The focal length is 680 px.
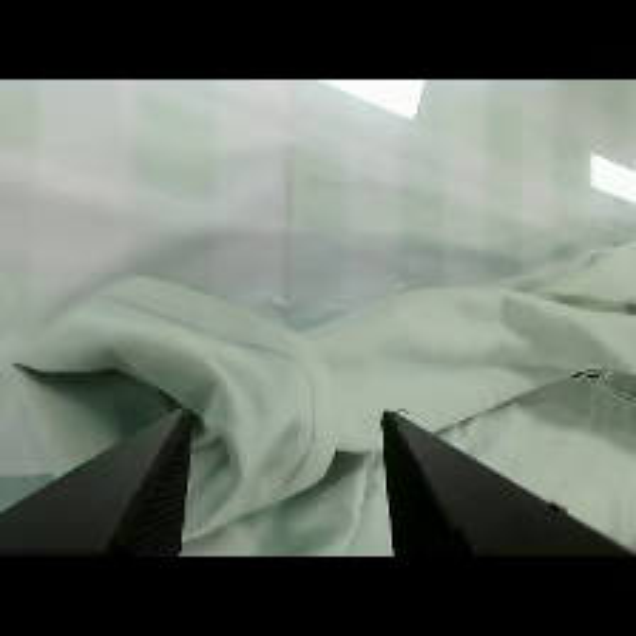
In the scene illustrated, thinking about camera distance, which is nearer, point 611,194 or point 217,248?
point 217,248

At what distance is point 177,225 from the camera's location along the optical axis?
29.3cm

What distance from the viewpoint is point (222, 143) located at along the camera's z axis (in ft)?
1.018

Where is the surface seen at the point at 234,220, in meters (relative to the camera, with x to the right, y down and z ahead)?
(-0.028, -0.050, 0.311)

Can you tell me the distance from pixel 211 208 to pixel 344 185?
8.4cm

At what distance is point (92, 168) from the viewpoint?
271 millimetres

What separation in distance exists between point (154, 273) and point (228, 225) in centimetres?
4.4

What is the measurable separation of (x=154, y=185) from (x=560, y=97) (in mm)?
341

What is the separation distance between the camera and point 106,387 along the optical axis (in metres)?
0.265

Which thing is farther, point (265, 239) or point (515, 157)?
point (515, 157)

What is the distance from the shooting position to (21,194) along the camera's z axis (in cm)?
25.4

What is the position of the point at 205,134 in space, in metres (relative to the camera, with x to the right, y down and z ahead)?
(-0.041, -0.087, 0.305)

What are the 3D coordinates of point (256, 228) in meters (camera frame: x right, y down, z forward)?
(-0.018, -0.047, 0.319)

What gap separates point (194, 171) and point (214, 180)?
10 mm

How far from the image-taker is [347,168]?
35.8 cm

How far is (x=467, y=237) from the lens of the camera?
416 mm

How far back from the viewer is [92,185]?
0.271 meters

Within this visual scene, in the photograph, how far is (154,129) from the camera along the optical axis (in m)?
0.289

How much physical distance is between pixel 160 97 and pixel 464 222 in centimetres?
20.5

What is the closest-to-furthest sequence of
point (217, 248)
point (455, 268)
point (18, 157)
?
1. point (18, 157)
2. point (217, 248)
3. point (455, 268)

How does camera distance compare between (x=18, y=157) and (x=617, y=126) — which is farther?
(x=617, y=126)

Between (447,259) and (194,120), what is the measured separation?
0.176 m

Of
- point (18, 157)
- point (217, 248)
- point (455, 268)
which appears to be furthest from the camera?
point (455, 268)
